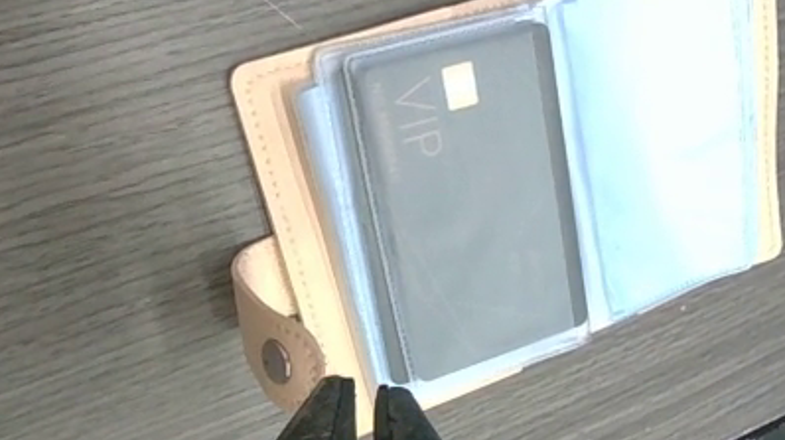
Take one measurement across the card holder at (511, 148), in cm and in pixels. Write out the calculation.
Physical size ≈ 9.9 cm
Edges: (469, 4), (567, 347)
Size in pixels = √((567 - 469)² + (347 - 4)²) = 357 px
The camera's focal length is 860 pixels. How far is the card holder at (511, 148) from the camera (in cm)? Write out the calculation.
Depth = focal length × physical size / size in pixels = 860 × 9.9 / 357 = 23.8 cm
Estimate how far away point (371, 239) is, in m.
0.220
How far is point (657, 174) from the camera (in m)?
0.242
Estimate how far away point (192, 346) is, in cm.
21.4
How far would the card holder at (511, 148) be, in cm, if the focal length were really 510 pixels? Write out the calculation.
Depth = focal length × physical size / size in pixels = 510 × 9.9 / 357 = 14.1 cm
